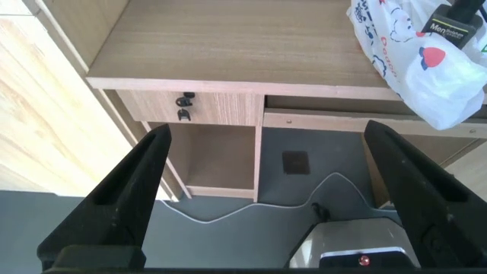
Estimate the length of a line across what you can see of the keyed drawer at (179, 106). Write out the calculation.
Actual size ≈ 27.8 cm
Opposite edges: (125, 104), (263, 110)
Size in pixels = sqrt((263 - 125)^2 + (110 - 104)^2) = 138 px
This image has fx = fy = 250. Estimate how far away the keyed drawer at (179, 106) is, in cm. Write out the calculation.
Distance = focal length * actual size / size in pixels = 250 * 27.8 / 138 = 50.4 cm
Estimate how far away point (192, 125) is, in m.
0.970
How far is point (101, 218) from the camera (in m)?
0.076
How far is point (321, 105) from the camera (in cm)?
52.0
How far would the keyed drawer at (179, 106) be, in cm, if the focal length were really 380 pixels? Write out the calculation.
Distance = focal length * actual size / size in pixels = 380 * 27.8 / 138 = 76.6 cm
